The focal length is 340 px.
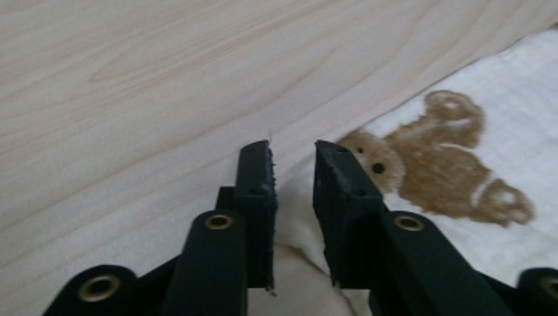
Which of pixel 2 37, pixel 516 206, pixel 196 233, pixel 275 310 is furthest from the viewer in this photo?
pixel 2 37

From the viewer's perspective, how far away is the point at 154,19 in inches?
6.64

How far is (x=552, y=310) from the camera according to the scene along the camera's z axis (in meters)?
0.06

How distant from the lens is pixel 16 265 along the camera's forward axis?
4.60 inches

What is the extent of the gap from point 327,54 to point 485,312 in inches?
5.35

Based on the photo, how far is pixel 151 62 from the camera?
0.16 meters

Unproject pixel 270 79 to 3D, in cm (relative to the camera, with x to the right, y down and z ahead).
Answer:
(-0.4, -3.7, 15.6)

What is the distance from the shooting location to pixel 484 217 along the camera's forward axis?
0.13 m

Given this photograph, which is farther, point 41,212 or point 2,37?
point 2,37

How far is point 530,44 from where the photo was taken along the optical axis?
0.571ft

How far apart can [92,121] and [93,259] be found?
0.06 meters

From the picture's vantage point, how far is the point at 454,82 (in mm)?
161

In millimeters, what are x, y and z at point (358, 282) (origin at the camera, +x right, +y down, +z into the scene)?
(18, 28, 77)

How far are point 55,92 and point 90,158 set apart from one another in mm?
41

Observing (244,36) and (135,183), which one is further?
(244,36)

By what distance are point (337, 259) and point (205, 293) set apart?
0.04 meters

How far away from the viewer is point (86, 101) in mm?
146

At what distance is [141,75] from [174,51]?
2.0 cm

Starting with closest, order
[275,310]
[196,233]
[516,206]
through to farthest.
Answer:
[196,233], [275,310], [516,206]

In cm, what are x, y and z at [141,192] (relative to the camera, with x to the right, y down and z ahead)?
(-5.4, 1.4, 13.1)

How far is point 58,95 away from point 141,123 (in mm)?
43

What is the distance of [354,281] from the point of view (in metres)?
0.08

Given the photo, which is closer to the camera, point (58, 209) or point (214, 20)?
point (58, 209)
